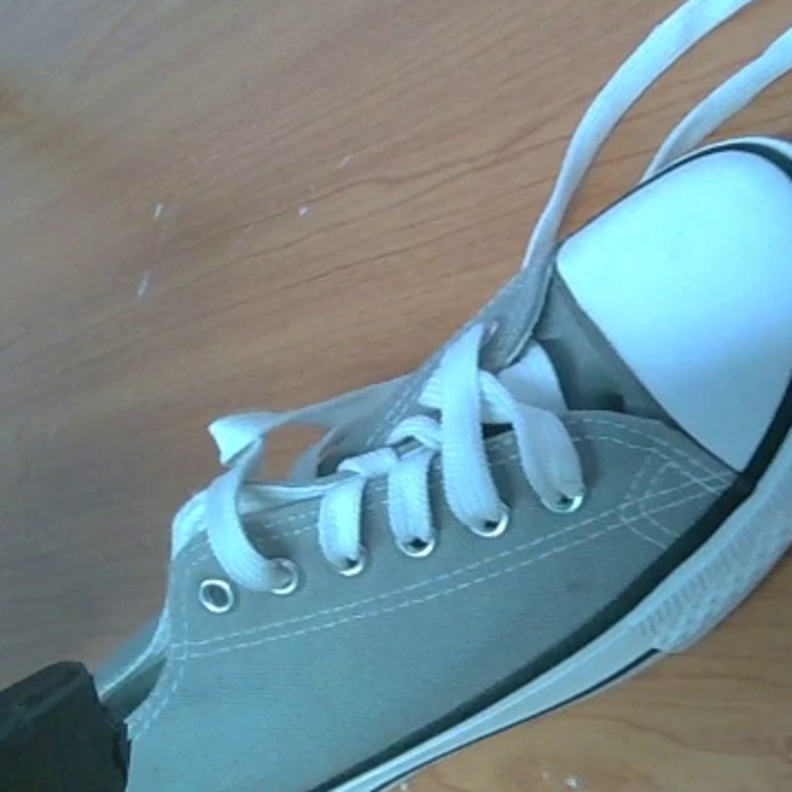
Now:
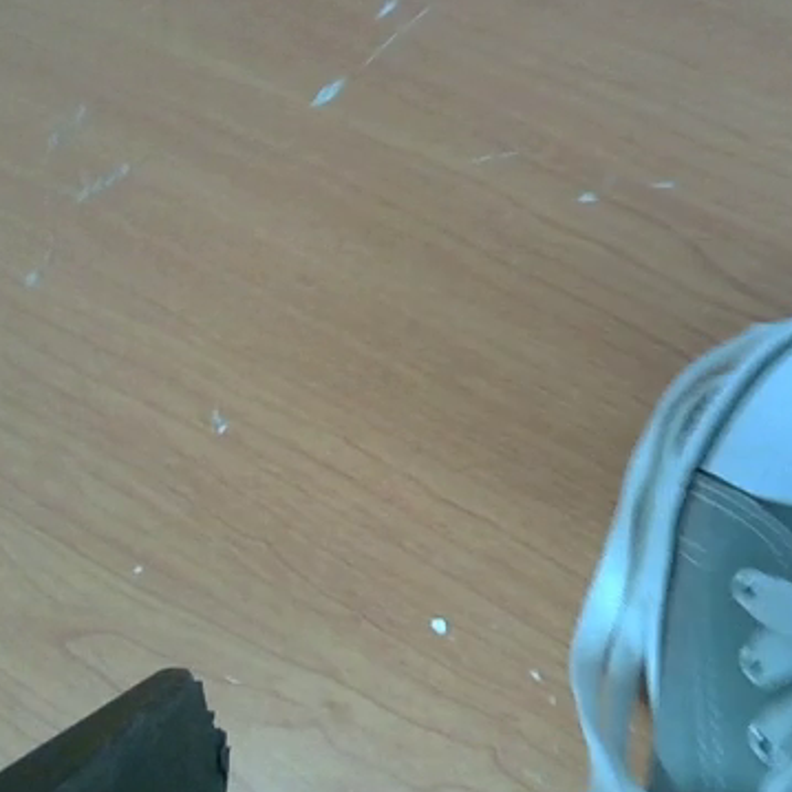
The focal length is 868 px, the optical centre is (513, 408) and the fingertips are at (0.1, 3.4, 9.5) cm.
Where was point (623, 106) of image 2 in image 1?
[300, 140]
